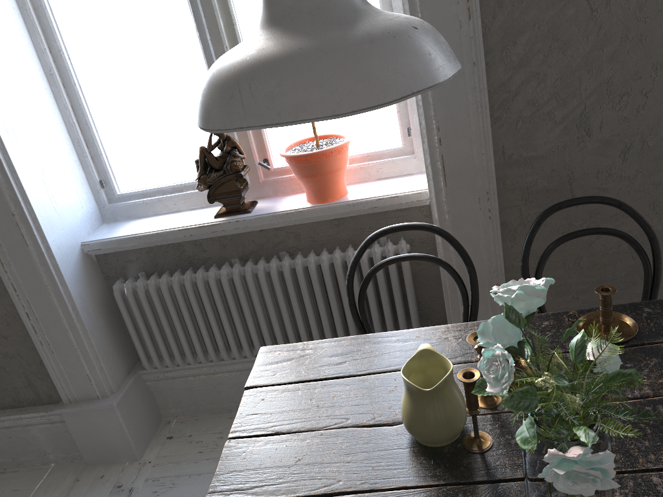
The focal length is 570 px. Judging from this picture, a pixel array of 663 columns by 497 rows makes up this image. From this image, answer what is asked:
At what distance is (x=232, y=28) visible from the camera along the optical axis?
6.74ft

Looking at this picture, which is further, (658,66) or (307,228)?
(307,228)

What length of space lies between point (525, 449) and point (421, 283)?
4.74ft

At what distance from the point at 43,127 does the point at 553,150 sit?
1782mm

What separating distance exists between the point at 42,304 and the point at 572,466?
78.3 inches

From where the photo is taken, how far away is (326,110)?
2.13 feet

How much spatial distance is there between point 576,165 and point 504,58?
15.9 inches

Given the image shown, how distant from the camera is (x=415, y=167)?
220 centimetres

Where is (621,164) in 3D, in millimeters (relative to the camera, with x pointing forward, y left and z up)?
(1768, -817, 259)

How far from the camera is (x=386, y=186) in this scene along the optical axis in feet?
6.99

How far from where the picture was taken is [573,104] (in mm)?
1703

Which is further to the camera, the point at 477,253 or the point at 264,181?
the point at 264,181

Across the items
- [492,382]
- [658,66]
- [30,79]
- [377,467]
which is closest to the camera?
[492,382]

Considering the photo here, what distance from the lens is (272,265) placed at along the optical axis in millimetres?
2134

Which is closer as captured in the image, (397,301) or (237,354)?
(397,301)

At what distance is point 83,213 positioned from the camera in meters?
2.26

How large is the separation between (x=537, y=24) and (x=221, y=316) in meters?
1.51

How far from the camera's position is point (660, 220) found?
1836mm

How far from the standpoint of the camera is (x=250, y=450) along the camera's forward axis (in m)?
1.24

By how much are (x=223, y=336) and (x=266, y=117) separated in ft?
5.89

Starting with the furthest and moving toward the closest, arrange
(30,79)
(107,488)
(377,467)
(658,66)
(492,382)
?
(107,488) → (30,79) → (658,66) → (377,467) → (492,382)

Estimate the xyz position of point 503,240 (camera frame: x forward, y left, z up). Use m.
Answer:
(1.90, -0.49, 0.03)

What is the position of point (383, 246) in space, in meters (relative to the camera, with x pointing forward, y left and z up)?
(2.12, -0.10, 0.01)
